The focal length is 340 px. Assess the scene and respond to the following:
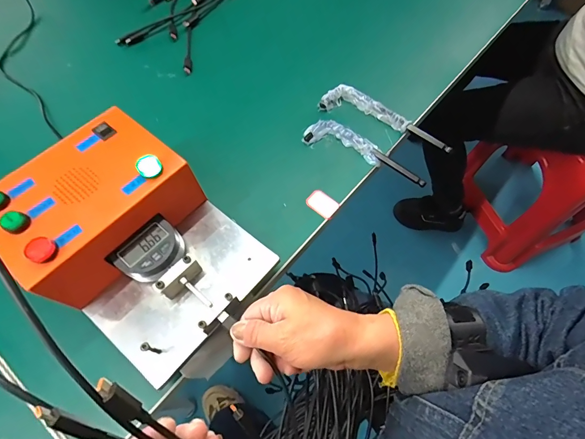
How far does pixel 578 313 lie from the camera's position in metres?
0.236

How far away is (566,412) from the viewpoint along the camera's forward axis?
16.2 cm

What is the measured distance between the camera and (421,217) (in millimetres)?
1148

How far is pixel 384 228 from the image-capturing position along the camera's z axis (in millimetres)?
1223

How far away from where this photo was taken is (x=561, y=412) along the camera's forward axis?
163 millimetres

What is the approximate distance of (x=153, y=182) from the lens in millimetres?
314

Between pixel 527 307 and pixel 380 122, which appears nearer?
pixel 527 307

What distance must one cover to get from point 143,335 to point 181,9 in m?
0.506

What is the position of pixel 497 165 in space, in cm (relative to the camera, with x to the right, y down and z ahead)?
(80.6, -20.9, 125.4)

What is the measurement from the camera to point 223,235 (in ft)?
1.175

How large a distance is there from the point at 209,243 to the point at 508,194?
1353 mm

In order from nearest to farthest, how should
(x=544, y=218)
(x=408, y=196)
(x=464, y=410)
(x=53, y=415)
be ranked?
(x=53, y=415), (x=464, y=410), (x=544, y=218), (x=408, y=196)

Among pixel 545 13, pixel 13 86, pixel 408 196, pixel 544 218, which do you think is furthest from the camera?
pixel 545 13

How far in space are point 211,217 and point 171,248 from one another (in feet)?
0.196

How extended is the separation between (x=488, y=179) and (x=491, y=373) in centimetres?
128.4

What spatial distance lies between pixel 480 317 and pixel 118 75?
542 millimetres

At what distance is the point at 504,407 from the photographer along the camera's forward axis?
0.188 m

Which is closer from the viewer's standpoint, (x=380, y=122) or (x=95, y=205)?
(x=95, y=205)

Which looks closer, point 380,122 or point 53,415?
point 53,415

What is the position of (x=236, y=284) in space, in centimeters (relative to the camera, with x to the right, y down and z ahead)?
(-5.1, 6.1, 33.1)

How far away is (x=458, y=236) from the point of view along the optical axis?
116.4 cm

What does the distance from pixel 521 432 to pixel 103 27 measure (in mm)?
686

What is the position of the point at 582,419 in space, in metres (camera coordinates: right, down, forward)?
(0.145, 0.100, 0.155)
